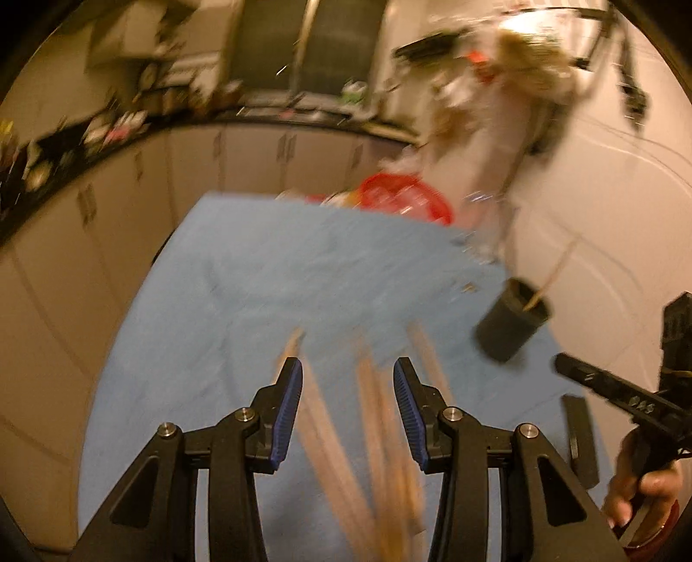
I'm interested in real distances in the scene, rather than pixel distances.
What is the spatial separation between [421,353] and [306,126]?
133.0 cm

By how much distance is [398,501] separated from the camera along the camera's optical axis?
0.178 meters

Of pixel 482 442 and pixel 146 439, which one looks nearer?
pixel 482 442

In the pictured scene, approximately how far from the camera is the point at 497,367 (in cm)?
32.0

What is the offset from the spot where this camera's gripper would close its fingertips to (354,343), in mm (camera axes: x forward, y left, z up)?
(174, -10, -20)

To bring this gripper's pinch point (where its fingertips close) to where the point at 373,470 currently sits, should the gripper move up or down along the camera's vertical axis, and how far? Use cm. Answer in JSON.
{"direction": "down", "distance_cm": 12.0}

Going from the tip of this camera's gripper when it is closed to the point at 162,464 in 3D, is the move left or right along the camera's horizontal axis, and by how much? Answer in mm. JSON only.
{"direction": "left", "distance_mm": 52}

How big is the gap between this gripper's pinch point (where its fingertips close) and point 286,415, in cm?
5.0

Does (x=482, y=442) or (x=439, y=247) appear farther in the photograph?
(x=439, y=247)

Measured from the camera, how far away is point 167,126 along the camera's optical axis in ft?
3.242

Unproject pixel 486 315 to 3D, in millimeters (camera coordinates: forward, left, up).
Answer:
(330, -195, -27)

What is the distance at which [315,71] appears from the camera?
138.6 centimetres

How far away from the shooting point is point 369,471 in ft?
0.650

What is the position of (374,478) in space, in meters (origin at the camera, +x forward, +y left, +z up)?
(0.193, -0.025, -0.161)

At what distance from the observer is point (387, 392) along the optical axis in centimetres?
26.5

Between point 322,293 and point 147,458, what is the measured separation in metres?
0.307

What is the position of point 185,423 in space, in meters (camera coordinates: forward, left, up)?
(0.189, 0.145, -0.115)

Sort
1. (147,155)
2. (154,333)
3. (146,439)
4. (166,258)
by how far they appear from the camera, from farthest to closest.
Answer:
(147,155)
(166,258)
(154,333)
(146,439)

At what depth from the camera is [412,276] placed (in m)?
0.429

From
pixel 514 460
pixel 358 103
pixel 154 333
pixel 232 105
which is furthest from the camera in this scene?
pixel 358 103

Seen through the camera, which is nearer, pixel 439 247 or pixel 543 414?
pixel 543 414

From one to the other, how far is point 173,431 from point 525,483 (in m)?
0.104

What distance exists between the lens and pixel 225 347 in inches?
10.19

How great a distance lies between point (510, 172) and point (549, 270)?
1.097ft

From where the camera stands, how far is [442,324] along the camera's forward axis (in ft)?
1.186

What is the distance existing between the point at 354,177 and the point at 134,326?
1408 mm

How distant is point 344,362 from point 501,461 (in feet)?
0.750
